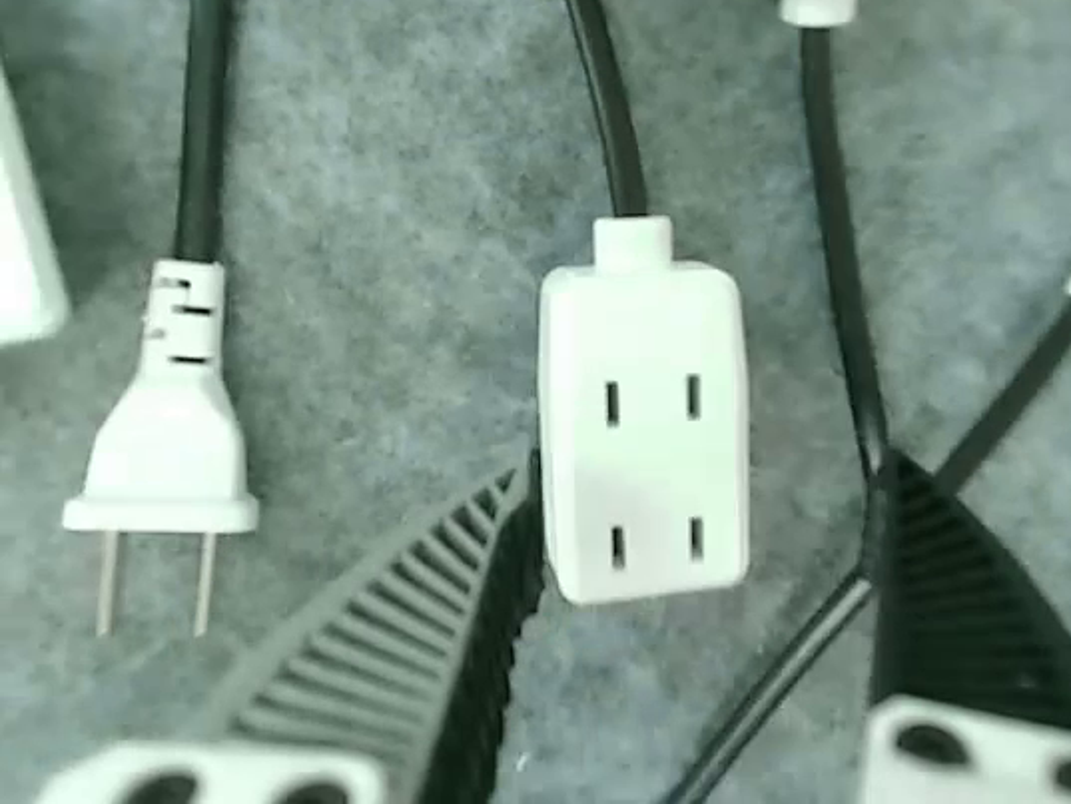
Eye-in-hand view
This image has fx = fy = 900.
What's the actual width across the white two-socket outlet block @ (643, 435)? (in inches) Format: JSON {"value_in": 1.2}
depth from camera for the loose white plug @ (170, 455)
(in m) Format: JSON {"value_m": 0.127}
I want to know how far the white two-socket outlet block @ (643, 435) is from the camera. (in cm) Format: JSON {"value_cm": 13.3}
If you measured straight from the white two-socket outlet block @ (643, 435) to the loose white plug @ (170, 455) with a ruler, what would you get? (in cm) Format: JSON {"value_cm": 6.7}
